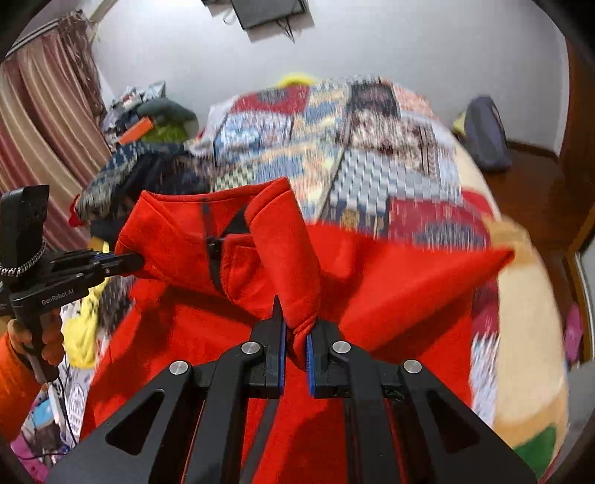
> Which one is more distant from the lens: the point at (x=454, y=172) or the point at (x=343, y=220)?
point at (x=454, y=172)
> What distance is the point at (x=120, y=258) from the camera at (inches)? A rough figure will do.
7
> Now find how far the point at (x=230, y=76) is from the point at (x=231, y=372). (in inches) A rough figure will do.
65
